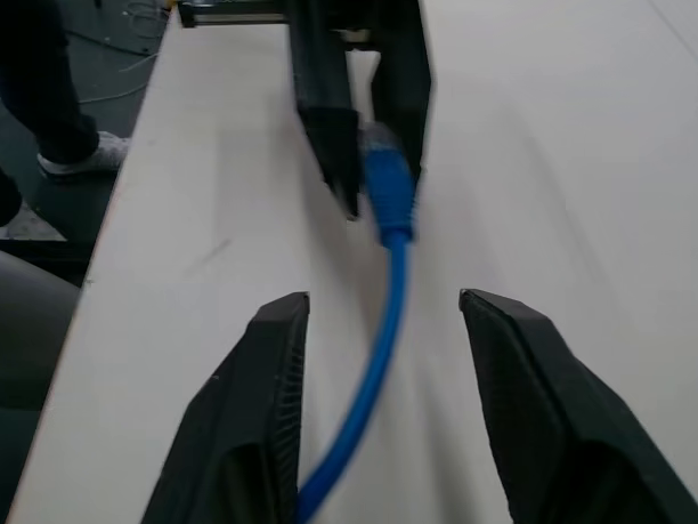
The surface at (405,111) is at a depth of 131 millimetres.
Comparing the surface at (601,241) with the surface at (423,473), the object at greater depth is the surface at (601,241).
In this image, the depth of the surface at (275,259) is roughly 181 millimetres.
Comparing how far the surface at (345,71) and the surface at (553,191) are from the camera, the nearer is the surface at (345,71).
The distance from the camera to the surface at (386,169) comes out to 128 millimetres.
